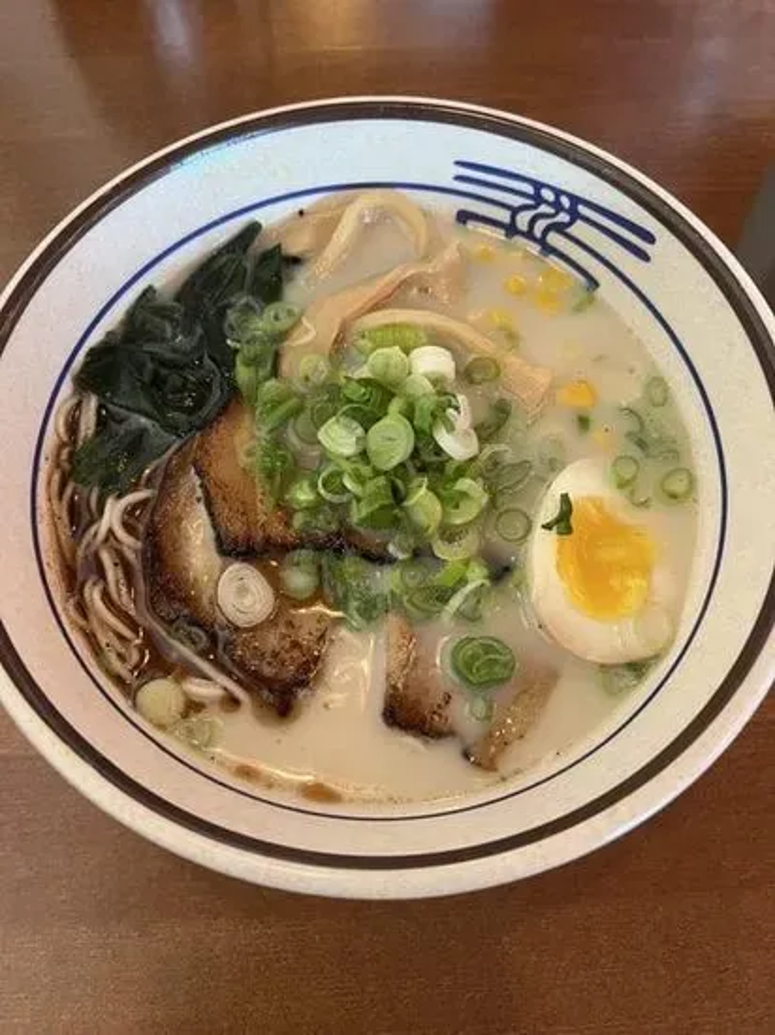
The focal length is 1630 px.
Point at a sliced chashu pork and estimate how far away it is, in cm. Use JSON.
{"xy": [196, 586], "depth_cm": 44.9}
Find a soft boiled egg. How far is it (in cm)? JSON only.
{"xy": [602, 571], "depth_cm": 44.2}
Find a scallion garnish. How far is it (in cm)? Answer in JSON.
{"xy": [482, 661], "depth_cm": 43.5}
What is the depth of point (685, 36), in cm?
59.7
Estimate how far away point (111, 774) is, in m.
0.384
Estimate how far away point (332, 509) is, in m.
0.453
